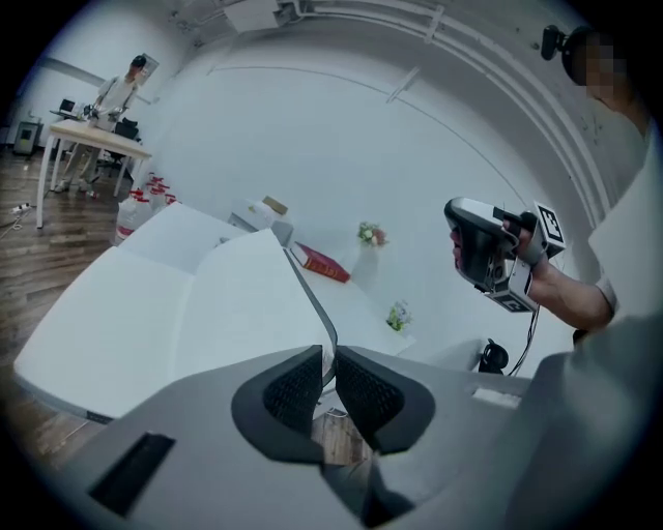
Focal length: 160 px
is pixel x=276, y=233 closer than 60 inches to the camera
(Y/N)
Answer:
Y
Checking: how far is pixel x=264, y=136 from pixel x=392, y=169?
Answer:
about 41.7 inches
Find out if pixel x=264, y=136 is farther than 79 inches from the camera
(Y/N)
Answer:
N
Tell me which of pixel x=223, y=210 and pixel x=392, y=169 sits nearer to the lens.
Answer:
pixel x=392, y=169
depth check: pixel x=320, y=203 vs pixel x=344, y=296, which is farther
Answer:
pixel x=320, y=203
